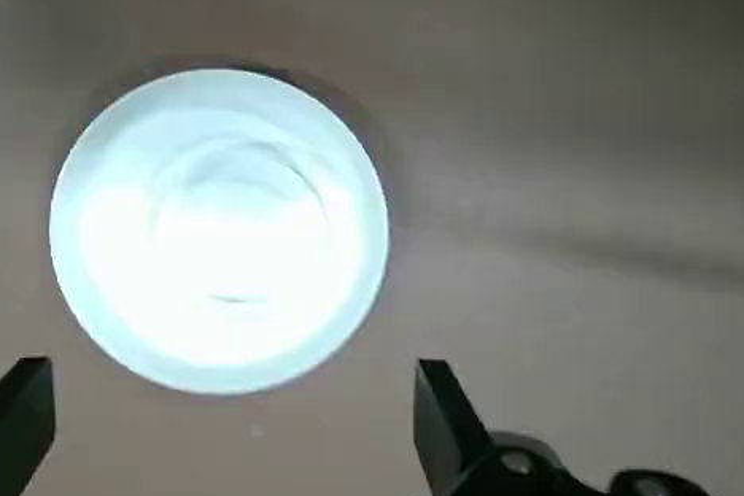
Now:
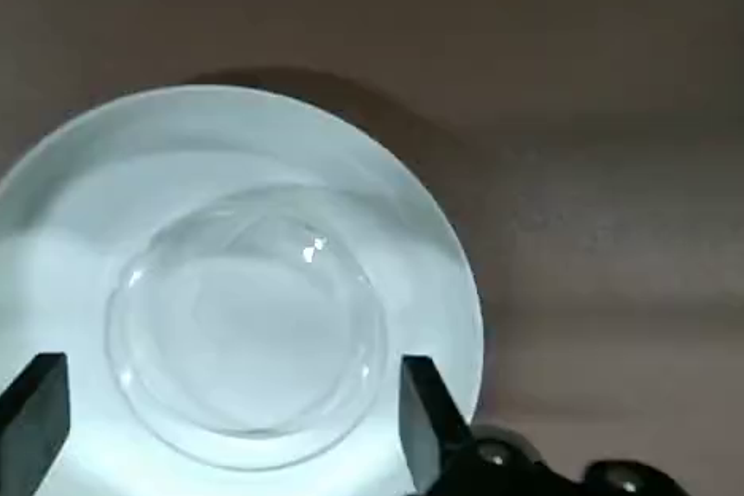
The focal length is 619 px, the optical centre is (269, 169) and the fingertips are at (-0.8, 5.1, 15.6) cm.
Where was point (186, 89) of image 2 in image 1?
[218, 71]
